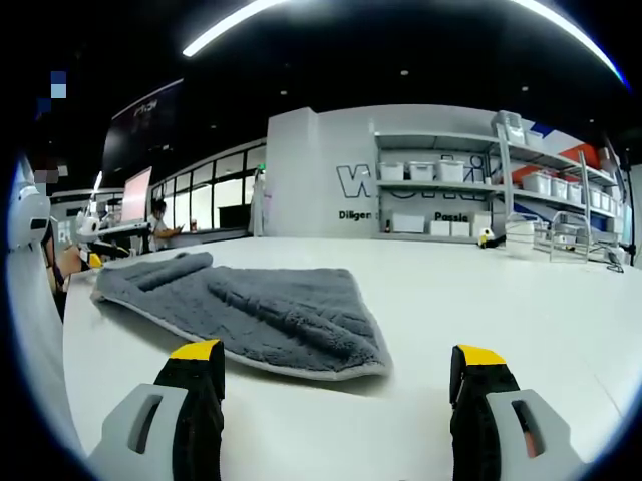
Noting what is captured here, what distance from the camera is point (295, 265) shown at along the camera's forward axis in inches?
19.46

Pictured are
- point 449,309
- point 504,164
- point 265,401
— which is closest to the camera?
point 265,401

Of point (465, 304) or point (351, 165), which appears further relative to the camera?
point (351, 165)

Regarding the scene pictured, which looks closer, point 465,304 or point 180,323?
point 180,323

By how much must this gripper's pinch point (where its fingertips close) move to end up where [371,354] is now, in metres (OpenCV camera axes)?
(0.014, 0.011, -0.002)

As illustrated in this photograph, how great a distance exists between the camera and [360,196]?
2732 millimetres

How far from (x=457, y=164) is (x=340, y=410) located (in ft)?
7.633

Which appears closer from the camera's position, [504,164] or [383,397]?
[383,397]

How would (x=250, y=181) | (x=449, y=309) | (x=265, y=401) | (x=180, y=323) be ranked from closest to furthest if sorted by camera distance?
(x=265, y=401) → (x=180, y=323) → (x=449, y=309) → (x=250, y=181)

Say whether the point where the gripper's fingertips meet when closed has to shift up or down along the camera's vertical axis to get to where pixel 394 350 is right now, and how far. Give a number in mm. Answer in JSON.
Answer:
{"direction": "down", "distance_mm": 26}

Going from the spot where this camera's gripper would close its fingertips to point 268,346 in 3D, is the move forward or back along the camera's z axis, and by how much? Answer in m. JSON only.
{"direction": "forward", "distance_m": 0.025}

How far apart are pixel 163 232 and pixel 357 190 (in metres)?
2.755

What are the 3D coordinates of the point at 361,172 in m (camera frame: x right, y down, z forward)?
(0.393, -1.055, 2.683)

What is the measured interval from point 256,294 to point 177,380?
160 millimetres

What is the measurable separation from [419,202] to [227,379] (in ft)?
9.009

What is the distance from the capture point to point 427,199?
2.447 m

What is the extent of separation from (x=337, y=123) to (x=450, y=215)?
2.026m

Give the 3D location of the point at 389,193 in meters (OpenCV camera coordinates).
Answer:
(0.739, -0.745, 2.593)

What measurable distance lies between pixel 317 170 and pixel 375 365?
2974 mm

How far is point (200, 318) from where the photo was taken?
0.180 meters

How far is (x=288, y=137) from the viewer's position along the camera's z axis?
2749 mm

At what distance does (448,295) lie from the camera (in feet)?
0.891

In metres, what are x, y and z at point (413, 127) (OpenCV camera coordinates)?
(1.099, -1.675, 2.361)

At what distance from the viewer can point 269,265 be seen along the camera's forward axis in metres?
0.487

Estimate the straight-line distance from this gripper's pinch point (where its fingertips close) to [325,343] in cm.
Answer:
2.6

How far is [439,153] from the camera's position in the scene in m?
2.289

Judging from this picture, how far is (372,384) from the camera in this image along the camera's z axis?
0.118 metres
